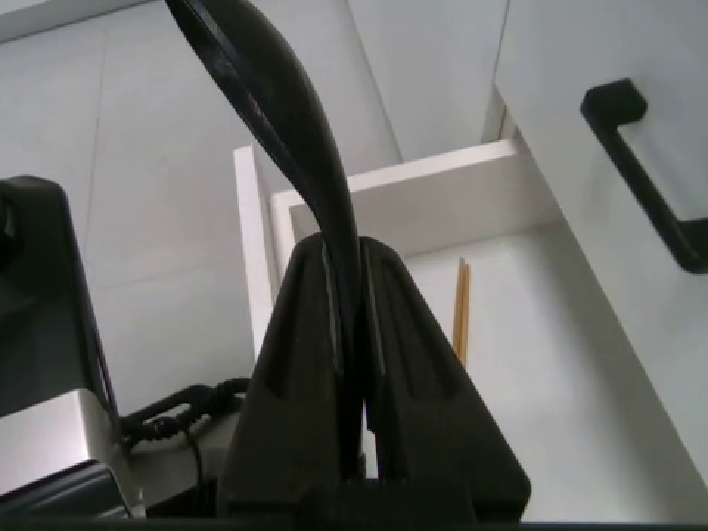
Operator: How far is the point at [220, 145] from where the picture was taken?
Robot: 117 cm
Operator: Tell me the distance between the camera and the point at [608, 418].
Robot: 42 cm
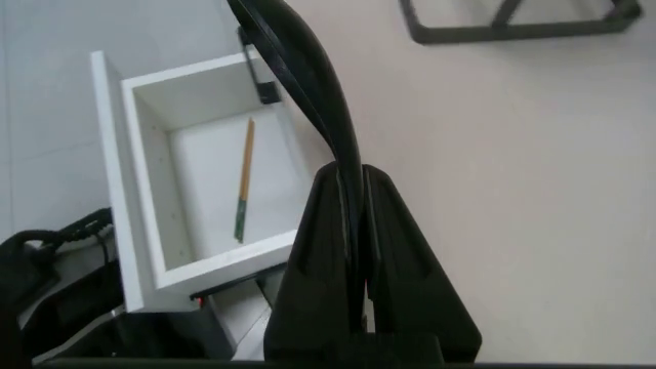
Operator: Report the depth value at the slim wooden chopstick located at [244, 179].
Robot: 59 cm
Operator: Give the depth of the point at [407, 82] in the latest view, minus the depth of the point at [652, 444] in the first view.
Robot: -24 cm
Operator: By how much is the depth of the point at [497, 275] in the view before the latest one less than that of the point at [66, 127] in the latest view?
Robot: 55 cm
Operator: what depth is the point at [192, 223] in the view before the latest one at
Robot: 108 cm
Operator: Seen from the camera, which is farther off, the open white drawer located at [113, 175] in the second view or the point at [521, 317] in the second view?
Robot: the open white drawer located at [113, 175] in the second view
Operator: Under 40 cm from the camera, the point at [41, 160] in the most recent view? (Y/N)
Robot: N
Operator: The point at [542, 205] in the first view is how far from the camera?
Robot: 47 cm
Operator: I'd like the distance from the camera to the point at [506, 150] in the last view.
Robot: 16 cm
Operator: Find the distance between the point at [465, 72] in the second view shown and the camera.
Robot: 18 cm
